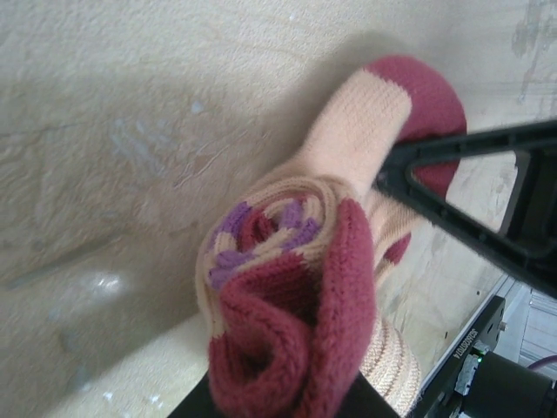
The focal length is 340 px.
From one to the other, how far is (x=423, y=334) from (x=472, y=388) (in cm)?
10.5

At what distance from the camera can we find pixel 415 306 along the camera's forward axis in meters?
0.221

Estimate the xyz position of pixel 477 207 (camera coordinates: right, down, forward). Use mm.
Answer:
(158, 1, 263)

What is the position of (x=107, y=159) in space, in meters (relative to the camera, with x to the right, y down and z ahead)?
(-0.038, -0.011, 0.077)

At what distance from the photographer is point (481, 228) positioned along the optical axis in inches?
4.81

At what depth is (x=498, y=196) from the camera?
0.970ft

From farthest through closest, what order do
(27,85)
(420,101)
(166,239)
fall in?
1. (420,101)
2. (166,239)
3. (27,85)

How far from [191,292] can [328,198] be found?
0.050 meters

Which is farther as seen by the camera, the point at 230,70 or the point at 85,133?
the point at 230,70

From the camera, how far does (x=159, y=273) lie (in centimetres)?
9.2

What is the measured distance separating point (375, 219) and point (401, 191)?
1.5 cm

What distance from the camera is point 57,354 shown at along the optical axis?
0.079 meters

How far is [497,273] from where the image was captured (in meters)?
0.353

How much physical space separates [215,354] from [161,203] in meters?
0.041

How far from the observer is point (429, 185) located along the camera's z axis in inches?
5.53

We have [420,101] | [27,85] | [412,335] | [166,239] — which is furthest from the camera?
[412,335]

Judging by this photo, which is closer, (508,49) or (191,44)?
(191,44)

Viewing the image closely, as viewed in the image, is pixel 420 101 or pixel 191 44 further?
pixel 420 101

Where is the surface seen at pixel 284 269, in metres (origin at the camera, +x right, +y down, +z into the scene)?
(0.002, 0.013, 0.072)

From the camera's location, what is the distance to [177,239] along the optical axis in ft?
0.307

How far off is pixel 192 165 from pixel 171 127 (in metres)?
0.012

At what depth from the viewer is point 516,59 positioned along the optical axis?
0.251 metres

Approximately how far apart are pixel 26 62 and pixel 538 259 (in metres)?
0.154
